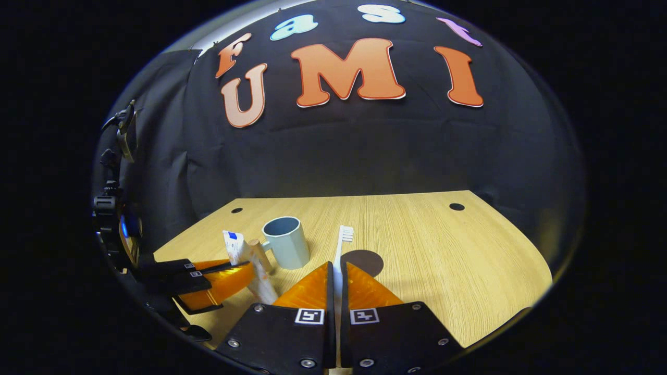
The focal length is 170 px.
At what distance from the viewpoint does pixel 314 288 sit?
97mm

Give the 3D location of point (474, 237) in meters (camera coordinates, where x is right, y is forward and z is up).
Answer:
(0.327, 0.278, -0.121)

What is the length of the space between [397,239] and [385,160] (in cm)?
30.7

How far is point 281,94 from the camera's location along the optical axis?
48.6 centimetres

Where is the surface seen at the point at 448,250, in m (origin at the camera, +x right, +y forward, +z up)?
(0.236, 0.269, -0.138)

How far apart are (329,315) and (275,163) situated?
661 mm

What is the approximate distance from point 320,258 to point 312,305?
0.853ft

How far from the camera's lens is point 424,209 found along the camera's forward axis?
0.447 metres

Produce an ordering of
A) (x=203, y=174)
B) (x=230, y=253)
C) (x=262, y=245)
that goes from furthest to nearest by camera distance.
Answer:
(x=203, y=174) → (x=262, y=245) → (x=230, y=253)

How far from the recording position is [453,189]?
1.700 ft

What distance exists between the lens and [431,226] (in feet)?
1.194

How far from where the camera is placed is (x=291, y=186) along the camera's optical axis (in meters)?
0.685

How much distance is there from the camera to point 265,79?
1.509 ft

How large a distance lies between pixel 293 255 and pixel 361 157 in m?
0.413

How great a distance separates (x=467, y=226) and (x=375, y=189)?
0.357m

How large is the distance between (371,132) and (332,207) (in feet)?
1.013

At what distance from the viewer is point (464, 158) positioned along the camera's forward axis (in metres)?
0.440

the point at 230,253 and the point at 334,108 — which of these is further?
the point at 334,108

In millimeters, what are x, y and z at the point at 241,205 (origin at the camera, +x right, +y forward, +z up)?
(-429, 668, -69)

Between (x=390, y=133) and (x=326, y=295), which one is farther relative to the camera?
(x=390, y=133)

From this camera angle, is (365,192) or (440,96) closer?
(440,96)

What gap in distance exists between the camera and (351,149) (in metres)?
0.541

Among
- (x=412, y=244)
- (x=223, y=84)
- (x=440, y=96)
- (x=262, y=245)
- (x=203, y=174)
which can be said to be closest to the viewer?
(x=262, y=245)
